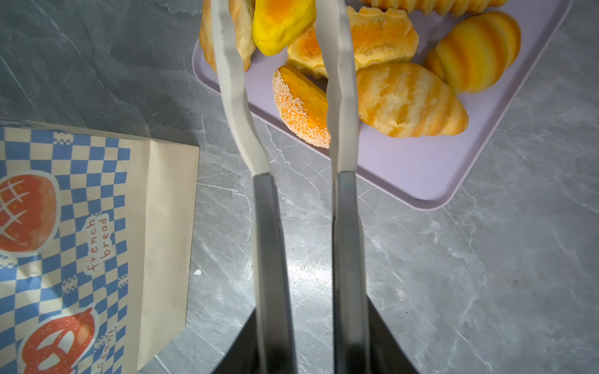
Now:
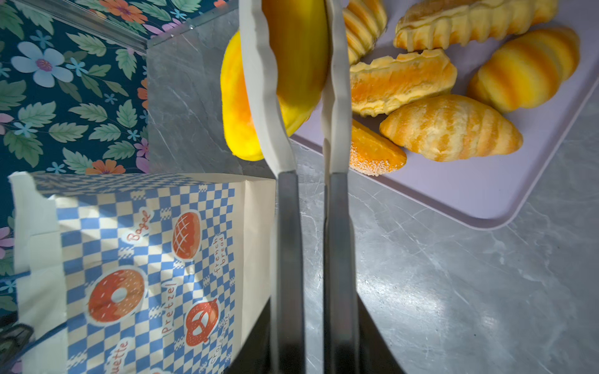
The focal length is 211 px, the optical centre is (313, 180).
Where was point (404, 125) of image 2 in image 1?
[363, 90]
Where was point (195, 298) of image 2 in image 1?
[44, 313]
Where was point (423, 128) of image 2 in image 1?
[383, 94]
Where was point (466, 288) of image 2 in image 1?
[403, 268]
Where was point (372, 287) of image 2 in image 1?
[312, 273]
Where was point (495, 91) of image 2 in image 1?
[451, 68]
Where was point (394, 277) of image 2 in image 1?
hidden
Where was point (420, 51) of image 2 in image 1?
[384, 9]
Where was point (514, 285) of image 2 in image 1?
[444, 262]
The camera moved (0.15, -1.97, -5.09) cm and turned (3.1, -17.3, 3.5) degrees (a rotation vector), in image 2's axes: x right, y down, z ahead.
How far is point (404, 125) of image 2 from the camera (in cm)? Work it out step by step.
Match in image 1: (363, 90)
Lens distortion: small
With the camera's turn undone = (363, 90) rotated by (-3.1, 17.3, -3.5) degrees = (429, 88)
Disparity in y = 88 - 125 = -37 px
Pixels from centre = 88 - 180 = -92 px
Depth = (focal length * move down - pixels from centre * move ahead) / disparity = (211 * (-1.97) - (-92) * (-5.09)) / (-37) = (-415.67 - 468.28) / (-37) = -883.95 / (-37) = 23.9 cm
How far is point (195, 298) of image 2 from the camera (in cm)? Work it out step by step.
Match in image 1: (44, 313)
Lens distortion: small, but non-square pixels can throw off triangulation
Depth ≈ 27.2 cm
